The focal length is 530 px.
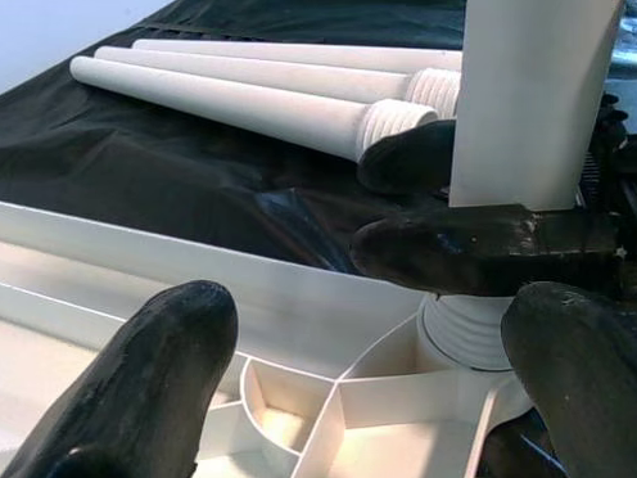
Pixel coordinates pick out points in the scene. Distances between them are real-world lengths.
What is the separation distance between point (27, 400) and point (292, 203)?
166 millimetres

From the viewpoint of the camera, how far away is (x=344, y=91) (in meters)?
0.36

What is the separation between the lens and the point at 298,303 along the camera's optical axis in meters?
0.24

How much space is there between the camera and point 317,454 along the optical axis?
17.6 centimetres

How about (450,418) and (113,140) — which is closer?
(450,418)

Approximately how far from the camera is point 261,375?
0.20 m

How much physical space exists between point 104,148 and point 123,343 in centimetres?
36.2

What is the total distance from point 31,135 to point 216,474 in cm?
37.6

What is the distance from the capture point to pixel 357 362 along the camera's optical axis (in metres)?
0.19

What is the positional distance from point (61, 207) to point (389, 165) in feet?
0.82

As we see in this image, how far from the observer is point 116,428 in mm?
61

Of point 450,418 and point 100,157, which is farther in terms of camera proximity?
point 100,157

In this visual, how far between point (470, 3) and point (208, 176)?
0.24 m

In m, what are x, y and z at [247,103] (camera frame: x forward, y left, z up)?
(0.382, 0.051, 0.098)

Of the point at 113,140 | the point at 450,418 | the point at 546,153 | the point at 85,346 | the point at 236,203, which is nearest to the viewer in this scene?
the point at 546,153

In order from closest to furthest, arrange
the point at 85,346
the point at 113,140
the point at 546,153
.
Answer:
the point at 546,153
the point at 85,346
the point at 113,140

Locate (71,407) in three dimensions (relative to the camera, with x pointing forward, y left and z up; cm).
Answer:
(6.2, 2.9, -2.0)

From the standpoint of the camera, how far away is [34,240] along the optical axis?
309mm

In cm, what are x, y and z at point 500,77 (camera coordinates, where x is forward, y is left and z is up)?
(12.9, -4.5, 4.0)

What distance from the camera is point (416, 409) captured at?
190 millimetres

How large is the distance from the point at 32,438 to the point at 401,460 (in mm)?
148

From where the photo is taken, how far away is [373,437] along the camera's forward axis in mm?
191

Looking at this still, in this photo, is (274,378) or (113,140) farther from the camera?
(113,140)
